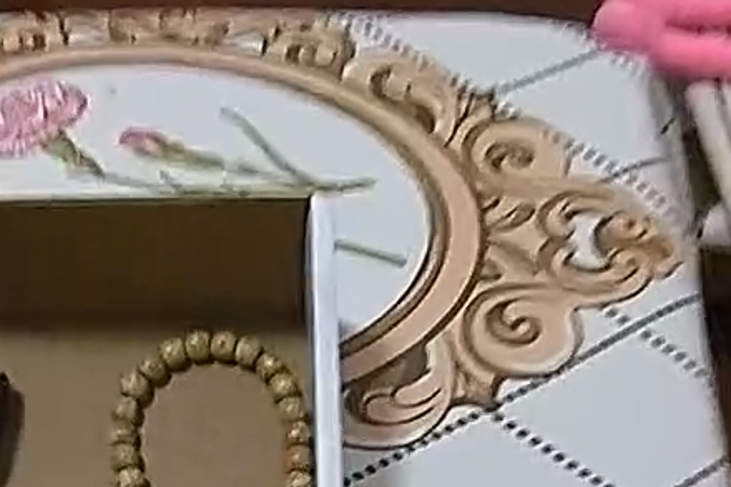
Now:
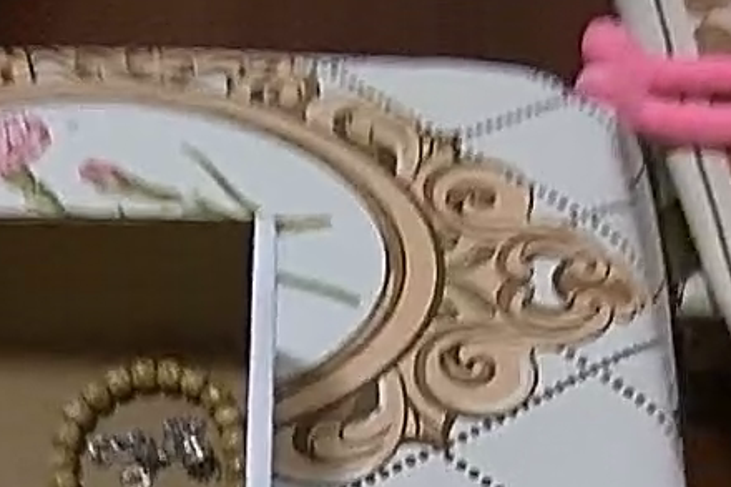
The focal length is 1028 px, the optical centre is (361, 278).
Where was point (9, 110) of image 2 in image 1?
[42, 76]
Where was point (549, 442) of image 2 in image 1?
[593, 400]
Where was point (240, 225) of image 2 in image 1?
[294, 202]
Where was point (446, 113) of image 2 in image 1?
[481, 70]
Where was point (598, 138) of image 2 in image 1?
[631, 92]
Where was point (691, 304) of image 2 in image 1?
[712, 237]
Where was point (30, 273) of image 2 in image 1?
[84, 253]
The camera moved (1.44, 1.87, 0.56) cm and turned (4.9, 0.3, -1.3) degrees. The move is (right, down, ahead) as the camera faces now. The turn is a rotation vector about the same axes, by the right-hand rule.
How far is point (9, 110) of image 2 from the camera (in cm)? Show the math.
Match in image 1: (42, 76)
Lens distortion: too large to triangulate
Estimated depth ≈ 40.8 cm
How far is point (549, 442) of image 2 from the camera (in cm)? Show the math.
Match in image 1: (593, 400)
Lens distortion: small
Corrected for the turn = (593, 400) rotated by (-4.9, -0.3, 1.3) degrees = (587, 495)
Shift in y = 495 - 442 = 53 px
Pixels from centre = 495 - 278 = 217 px
Depth = (focal length × move down - pixels from centre × move ahead) / shift = (1028 × 1.87 - 217 × 0.56) / 53 = (1922.36 - 121.52) / 53 = 1800.84 / 53 = 34.0 cm
